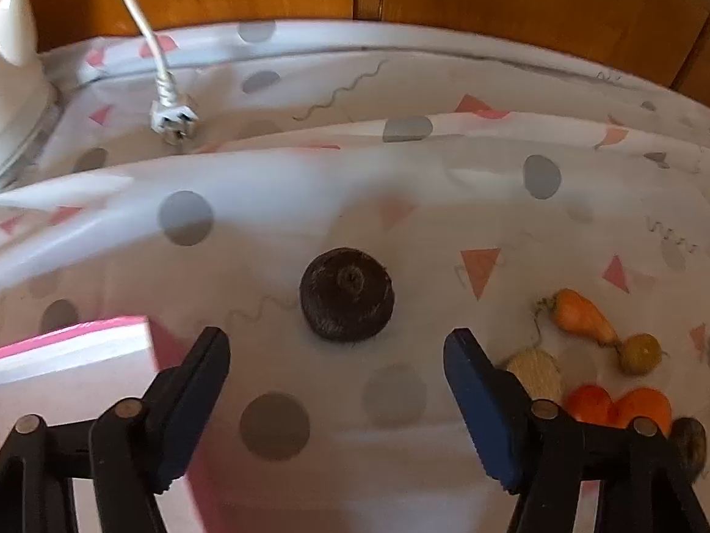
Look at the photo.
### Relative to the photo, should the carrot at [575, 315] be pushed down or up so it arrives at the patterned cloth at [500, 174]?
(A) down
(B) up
(B) up

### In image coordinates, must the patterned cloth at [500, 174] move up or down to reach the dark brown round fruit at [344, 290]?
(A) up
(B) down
(B) down

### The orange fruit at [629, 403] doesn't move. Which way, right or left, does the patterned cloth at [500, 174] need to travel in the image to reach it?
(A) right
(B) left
(A) right

